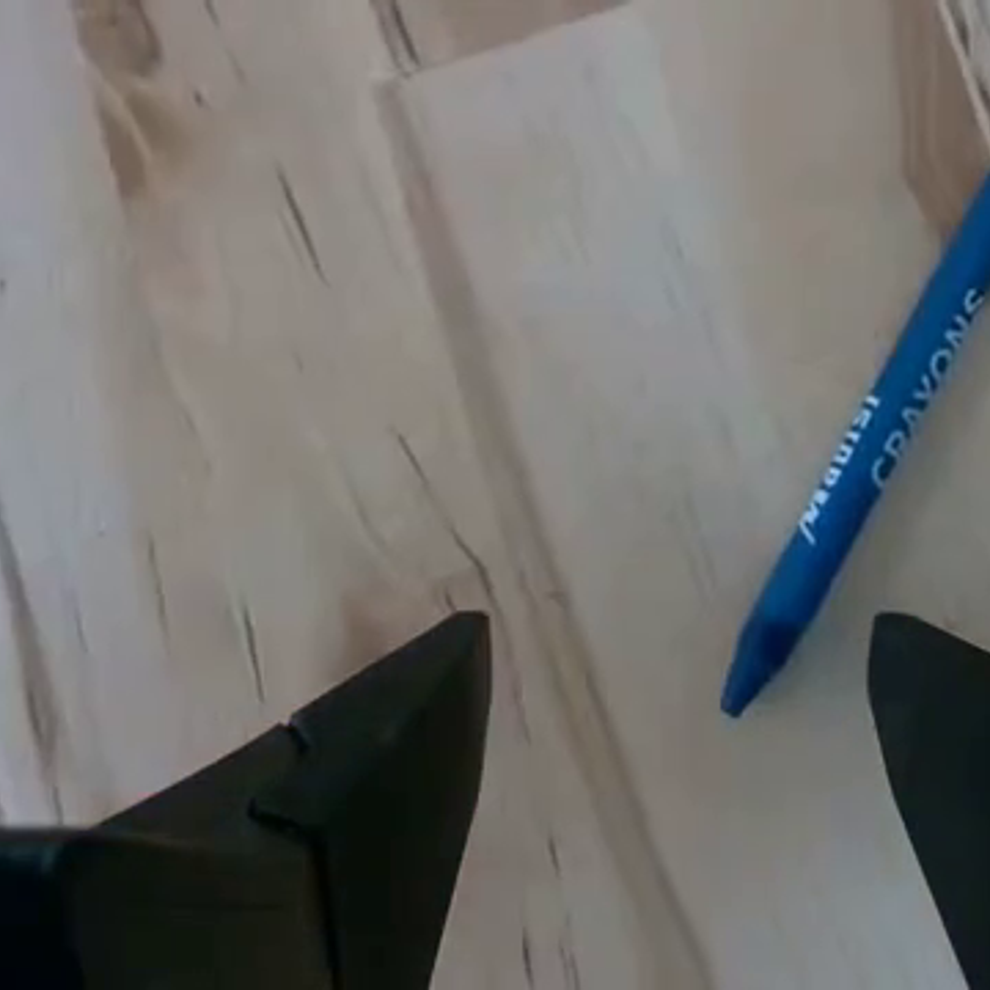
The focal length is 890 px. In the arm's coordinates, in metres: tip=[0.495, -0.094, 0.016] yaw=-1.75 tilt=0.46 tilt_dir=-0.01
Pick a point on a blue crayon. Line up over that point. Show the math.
Blue crayon: at (889, 416)
Where the gripper would land: (698, 648)
Error right in the picture: about 0.027 m
Error up in the picture: about 0.032 m
Picture right, in the arm's axes = (cos(yaw), sin(yaw)) = (cos(-1.75), sin(-1.75)) = (-0.178, -0.984)
Picture up, in the arm's axes = (-sin(yaw), cos(yaw)) = (0.984, -0.178)
Move = error right * picture right + error up * picture up = 0.027 * (-0.178, -0.984) + 0.032 * (0.984, -0.178) = (0.027, -0.032) m
Goal = tip + move = (0.495, -0.094) + (0.027, -0.032) = (0.522, -0.126) m
Distance to move = sqrt(0.027^2 + (-0.032)^2) = 0.042 m
Lined up to begin with (within 0.02 m)? 0.042 >= 0.02, so no
